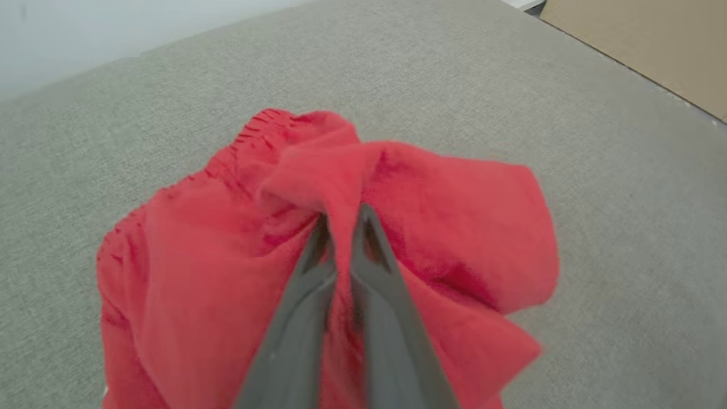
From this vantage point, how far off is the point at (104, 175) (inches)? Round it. 8 in
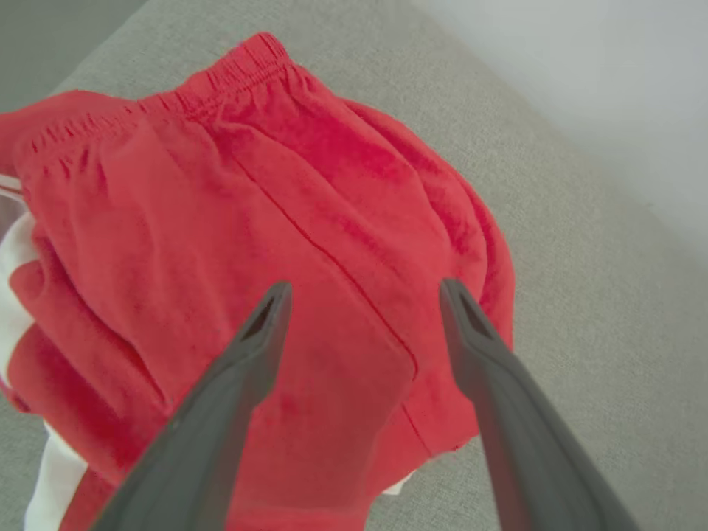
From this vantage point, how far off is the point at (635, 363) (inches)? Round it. 11 in
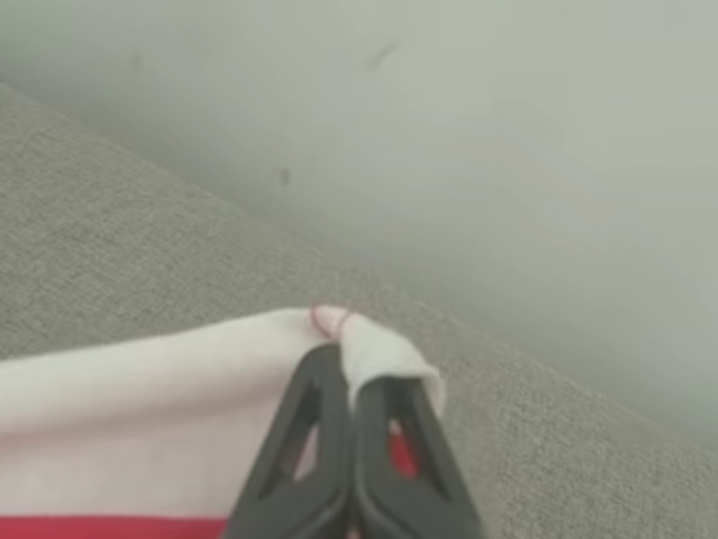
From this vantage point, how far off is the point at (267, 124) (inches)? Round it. 16 in
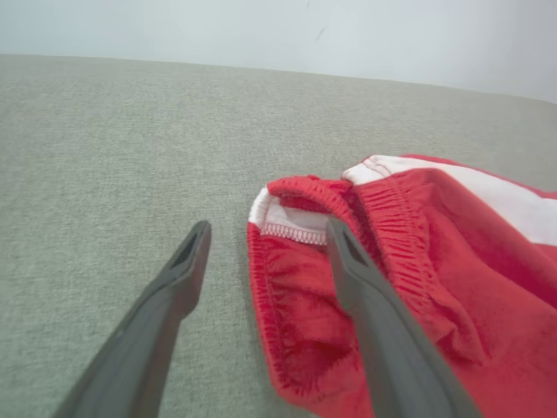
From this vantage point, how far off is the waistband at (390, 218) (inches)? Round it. 5 in
